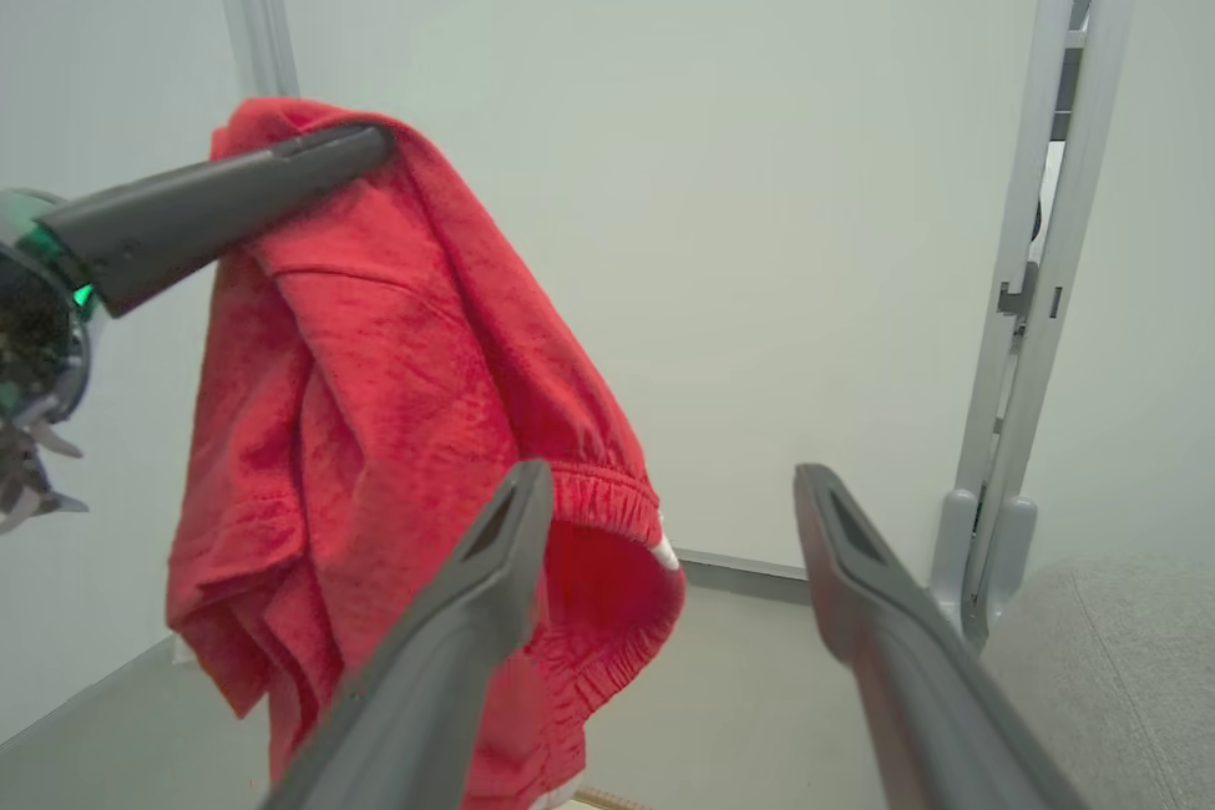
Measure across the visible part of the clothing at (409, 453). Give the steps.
Physical span ~ 12.2 cm
Edges: (169, 619), (575, 340)
Span in the image = sqrt((575 - 169)**2 + (619 - 340)**2) = 493 px
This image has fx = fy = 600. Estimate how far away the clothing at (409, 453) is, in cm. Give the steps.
Distance = focal length * physical span / span in the image = 600 * 12.2 / 493 = 14.8 cm
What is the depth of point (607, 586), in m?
0.205
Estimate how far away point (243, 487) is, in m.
0.144
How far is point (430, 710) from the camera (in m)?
0.067
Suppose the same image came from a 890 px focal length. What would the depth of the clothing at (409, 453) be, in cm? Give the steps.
Distance = focal length * physical span / span in the image = 890 * 12.2 / 493 = 22.0 cm
